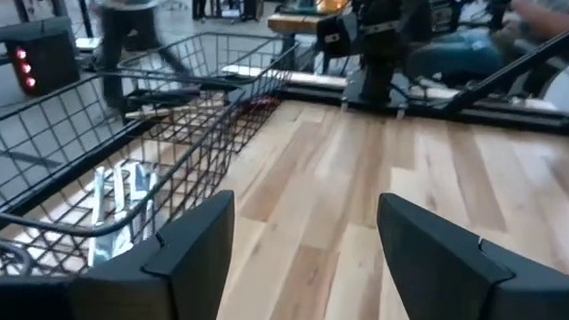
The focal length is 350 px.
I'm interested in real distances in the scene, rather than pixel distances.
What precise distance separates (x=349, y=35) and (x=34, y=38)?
3.358 metres

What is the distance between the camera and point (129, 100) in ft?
1.879

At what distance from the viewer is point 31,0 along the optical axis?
119.39 inches

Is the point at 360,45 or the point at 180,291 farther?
the point at 360,45

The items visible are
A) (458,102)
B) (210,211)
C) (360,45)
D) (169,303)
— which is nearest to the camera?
(169,303)

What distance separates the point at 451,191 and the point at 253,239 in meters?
0.273

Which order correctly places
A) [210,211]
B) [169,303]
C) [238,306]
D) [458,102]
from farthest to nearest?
[458,102]
[238,306]
[210,211]
[169,303]

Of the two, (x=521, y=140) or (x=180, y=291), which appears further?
(x=521, y=140)

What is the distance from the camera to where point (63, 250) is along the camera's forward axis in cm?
35.4

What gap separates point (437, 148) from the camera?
564 mm

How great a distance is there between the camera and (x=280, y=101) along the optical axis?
2.391 feet

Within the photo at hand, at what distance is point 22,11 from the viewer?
9.831ft

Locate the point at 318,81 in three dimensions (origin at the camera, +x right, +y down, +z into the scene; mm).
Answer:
(77, -180, 787)

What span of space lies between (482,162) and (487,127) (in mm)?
144

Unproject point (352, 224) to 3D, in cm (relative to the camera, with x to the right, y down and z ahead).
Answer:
(7.8, 7.4, 39.9)

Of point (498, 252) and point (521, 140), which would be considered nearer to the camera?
point (498, 252)

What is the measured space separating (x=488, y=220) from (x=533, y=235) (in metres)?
0.045

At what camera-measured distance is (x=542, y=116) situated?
2.128ft

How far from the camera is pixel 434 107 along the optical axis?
2.181ft

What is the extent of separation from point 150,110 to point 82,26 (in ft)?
13.095

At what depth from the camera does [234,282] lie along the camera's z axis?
325 mm

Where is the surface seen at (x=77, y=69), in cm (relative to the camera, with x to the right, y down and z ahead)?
(-204.9, -89.2, 331.2)

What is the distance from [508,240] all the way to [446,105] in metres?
0.348
